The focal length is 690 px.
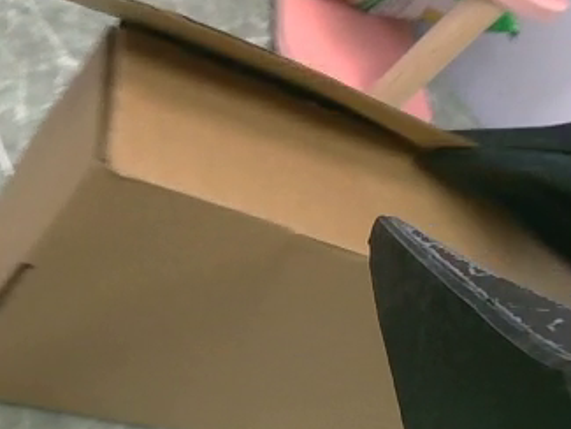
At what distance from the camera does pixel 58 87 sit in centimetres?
45.2

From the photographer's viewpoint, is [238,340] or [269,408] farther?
[269,408]

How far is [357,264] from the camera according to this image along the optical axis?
0.784ft

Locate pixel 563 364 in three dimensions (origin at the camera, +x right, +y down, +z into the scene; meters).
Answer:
(0.029, 0.016, 0.079)

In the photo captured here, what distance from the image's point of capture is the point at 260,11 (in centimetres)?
67.9

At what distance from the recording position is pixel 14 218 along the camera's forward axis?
0.827 ft

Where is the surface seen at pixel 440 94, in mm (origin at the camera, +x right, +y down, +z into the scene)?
(179, -142, 822)

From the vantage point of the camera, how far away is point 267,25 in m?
0.670

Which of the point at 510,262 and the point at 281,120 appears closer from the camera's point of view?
the point at 281,120

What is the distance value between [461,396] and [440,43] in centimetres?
48.8

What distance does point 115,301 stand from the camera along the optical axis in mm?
248

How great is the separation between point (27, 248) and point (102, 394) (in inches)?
4.61

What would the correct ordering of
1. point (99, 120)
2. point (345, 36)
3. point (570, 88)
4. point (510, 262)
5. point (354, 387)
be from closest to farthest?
point (99, 120)
point (510, 262)
point (354, 387)
point (345, 36)
point (570, 88)

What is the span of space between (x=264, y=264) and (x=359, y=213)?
0.037m

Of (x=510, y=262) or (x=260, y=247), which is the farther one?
(x=510, y=262)

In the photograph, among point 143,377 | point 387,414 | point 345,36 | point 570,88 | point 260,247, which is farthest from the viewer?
point 570,88

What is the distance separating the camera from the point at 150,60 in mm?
225

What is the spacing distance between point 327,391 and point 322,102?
0.470 ft

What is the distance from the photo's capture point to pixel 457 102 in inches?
32.97

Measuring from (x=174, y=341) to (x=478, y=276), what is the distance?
7.31 inches

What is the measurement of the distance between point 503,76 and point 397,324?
77.8cm

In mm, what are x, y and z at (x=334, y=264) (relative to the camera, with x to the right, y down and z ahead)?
(16, 16, 238)

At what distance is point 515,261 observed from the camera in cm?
27.5
